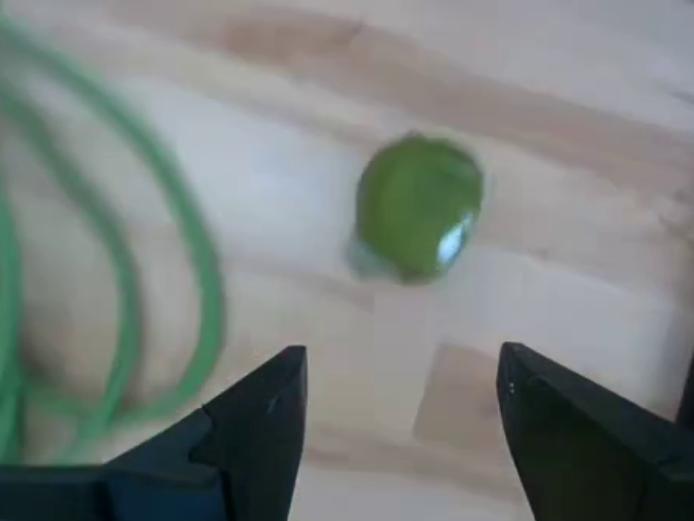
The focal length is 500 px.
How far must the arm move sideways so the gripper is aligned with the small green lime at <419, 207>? 0.5 inches to the right.
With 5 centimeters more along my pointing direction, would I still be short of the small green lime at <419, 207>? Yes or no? Yes.
